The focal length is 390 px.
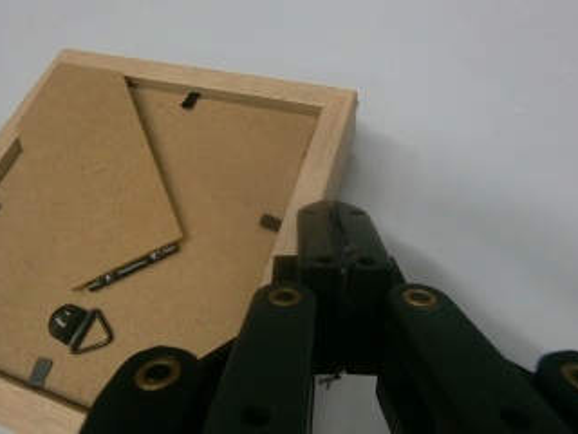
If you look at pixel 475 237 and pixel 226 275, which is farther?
pixel 475 237

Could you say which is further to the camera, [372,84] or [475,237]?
[372,84]

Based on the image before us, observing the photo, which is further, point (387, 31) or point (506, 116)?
point (387, 31)

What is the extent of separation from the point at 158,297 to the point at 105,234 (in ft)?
0.084

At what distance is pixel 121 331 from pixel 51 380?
0.021 m

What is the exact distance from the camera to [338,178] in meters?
0.130

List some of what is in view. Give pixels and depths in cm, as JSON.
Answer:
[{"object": "brown fibreboard backing", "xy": [233, 170], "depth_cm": 12.3}]

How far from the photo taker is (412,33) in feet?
0.579

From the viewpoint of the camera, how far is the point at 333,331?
0.246 ft

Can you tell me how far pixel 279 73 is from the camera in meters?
0.176

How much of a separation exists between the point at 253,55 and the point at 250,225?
0.342 feet

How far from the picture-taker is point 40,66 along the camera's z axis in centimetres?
20.0

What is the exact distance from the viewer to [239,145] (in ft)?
0.416

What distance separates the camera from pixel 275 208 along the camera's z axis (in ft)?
0.378

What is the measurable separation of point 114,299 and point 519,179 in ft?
0.453

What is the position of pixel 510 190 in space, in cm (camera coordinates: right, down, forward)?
(7.8, -0.9, 13.7)

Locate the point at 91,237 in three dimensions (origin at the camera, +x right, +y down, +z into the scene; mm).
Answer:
(-58, 6, 115)

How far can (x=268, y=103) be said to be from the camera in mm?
131
